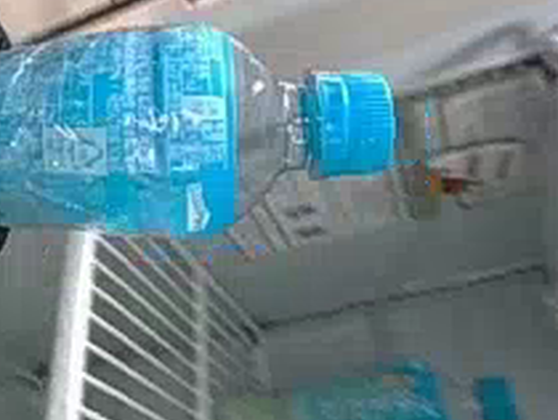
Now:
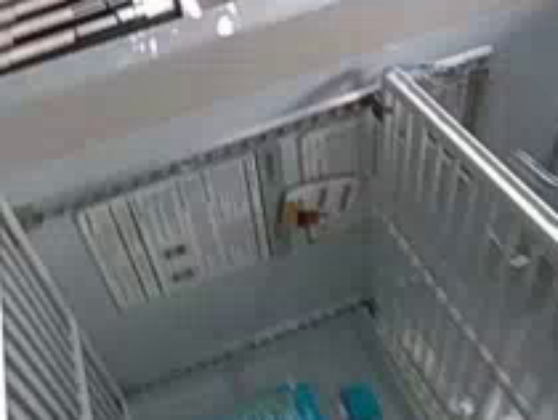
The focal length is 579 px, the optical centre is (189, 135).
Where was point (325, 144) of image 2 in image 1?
[479, 107]
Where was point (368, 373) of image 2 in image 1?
[532, 345]
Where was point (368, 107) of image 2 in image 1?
[533, 68]
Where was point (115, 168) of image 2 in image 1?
hidden
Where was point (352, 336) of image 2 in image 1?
[518, 301]
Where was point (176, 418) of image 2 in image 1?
[312, 357]
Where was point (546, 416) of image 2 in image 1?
out of view
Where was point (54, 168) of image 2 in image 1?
hidden
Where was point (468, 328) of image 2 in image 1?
out of view
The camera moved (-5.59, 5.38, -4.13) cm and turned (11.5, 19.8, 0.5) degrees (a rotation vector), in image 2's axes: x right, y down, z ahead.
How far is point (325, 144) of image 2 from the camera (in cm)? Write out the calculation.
Match in image 1: (479, 107)
Lens distortion: small
With the camera's turn undone = (479, 107) rotated by (-11.5, -19.8, -0.5) degrees = (259, 221)
Shift in y = 221 - 144 = 77 px
Pixels from centre = 221 - 135 = 86 px
Depth = (focal length * move down - pixels from centre * move ahead) / shift = (579 * 5.38 - 86 * (-4.13)) / 77 = (3115.02 - (-355.18)) / 77 = 3470.2 / 77 = 45.1 cm
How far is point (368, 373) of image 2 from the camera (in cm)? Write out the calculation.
Match in image 1: (532, 345)
Lens distortion: small
With the camera's turn undone = (532, 345) rotated by (-11.5, -19.8, -0.5) degrees = (320, 448)
Shift in y = 448 - 373 = 75 px
Pixels from centre = 448 - 135 = 313 px
Depth = (focal length * move down - pixels from centre * move ahead) / shift = (579 * 5.38 - 313 * (-4.13)) / 75 = (3115.02 - (-1292.69)) / 75 = 4407.71 / 75 = 58.8 cm
